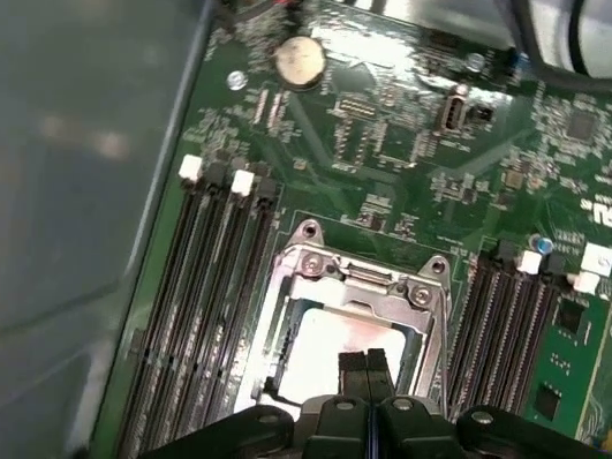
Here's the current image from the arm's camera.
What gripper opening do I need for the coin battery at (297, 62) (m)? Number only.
0.021
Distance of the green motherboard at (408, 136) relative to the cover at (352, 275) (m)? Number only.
0.062
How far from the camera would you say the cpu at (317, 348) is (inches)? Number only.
7.1
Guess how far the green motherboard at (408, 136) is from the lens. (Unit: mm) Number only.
193
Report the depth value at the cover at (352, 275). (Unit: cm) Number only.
18.5
